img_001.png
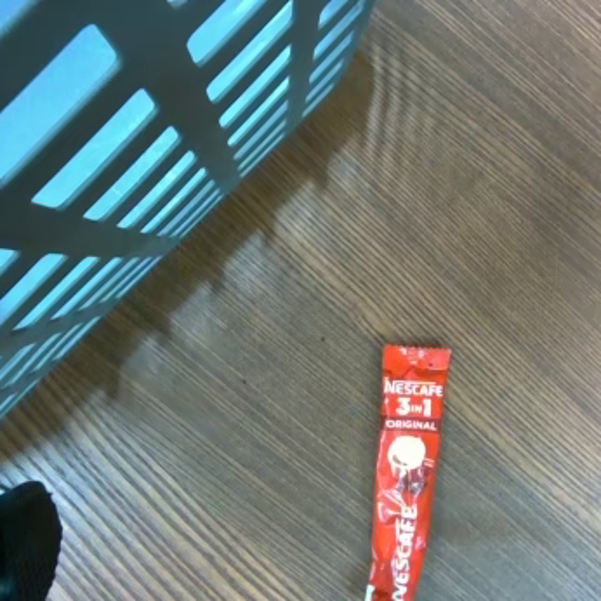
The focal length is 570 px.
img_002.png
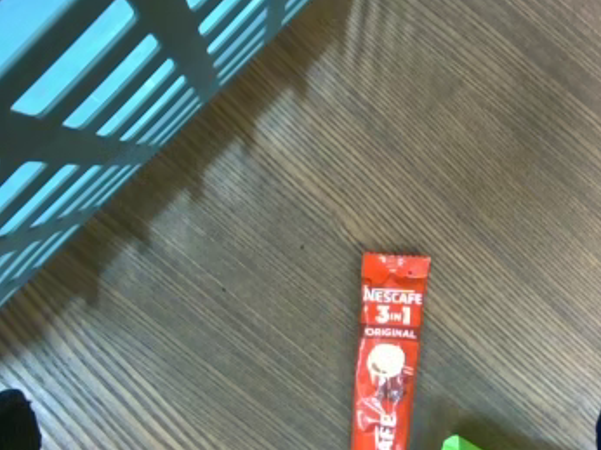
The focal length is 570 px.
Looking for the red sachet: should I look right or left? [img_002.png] Right
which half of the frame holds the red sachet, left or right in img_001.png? Right
